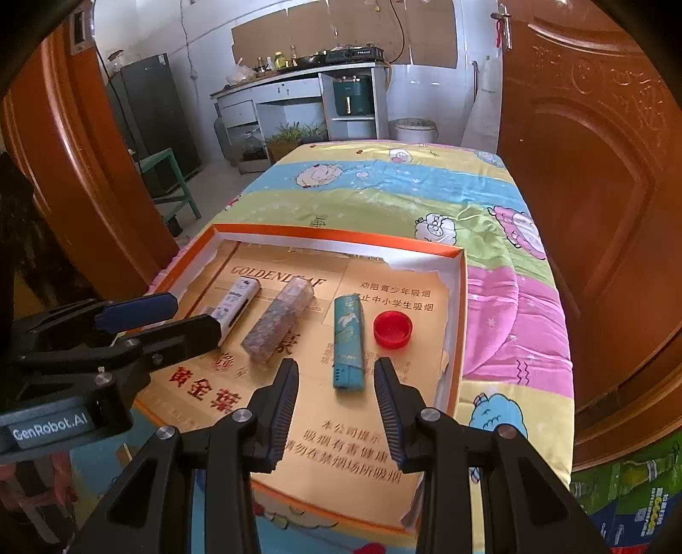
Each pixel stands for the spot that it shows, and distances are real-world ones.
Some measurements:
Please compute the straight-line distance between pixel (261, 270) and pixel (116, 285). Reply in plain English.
The actual distance between pixel (261, 270) and pixel (116, 285) is close to 22 centimetres.

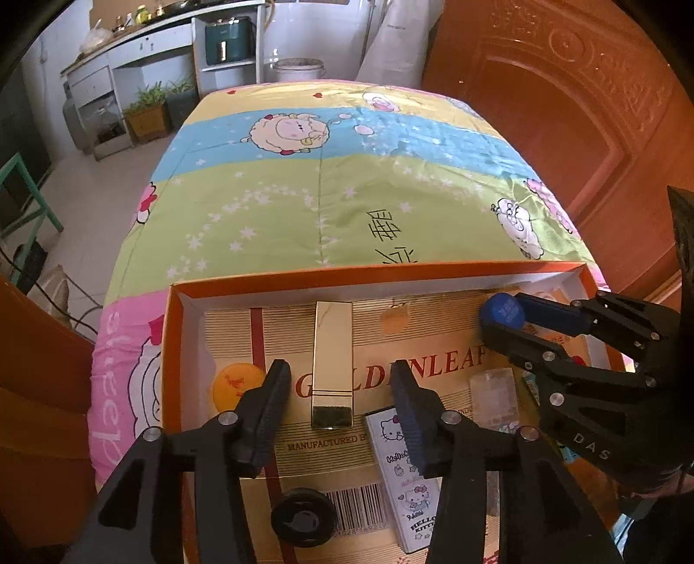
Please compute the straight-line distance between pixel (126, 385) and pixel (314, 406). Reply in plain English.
The actual distance between pixel (126, 385) and pixel (314, 406) is close to 11 centimetres.

